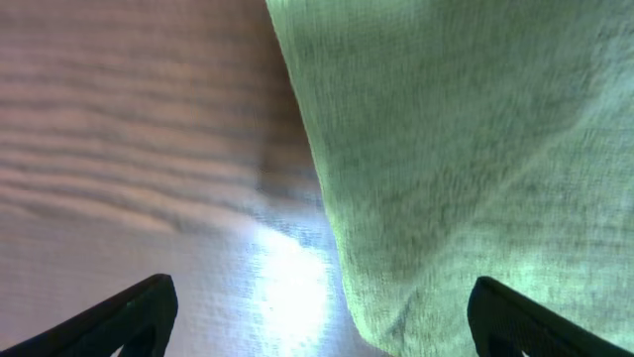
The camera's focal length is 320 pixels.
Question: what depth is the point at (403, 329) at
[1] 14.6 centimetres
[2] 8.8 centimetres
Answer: 1

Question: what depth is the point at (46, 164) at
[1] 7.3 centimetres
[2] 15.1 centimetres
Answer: 2

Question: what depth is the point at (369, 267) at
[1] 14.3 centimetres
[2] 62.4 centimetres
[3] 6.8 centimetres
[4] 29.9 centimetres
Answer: 1

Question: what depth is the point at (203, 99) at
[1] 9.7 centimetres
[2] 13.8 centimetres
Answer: 2

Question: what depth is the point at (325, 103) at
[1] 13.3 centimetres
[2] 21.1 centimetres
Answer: 1

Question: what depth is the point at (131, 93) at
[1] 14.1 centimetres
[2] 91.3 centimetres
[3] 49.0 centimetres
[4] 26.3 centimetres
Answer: 1

